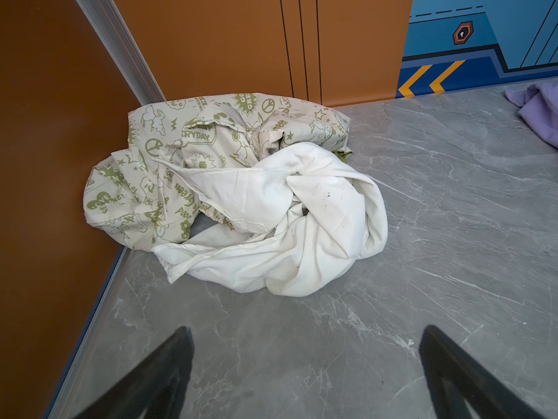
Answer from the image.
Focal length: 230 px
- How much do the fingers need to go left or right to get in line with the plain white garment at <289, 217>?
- 2.4 cm left
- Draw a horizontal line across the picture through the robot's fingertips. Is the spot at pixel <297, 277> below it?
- no
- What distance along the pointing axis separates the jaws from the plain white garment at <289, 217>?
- 20.7 cm
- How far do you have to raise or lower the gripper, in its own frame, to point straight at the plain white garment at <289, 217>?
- 6.3 cm down
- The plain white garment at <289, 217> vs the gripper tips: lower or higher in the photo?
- higher
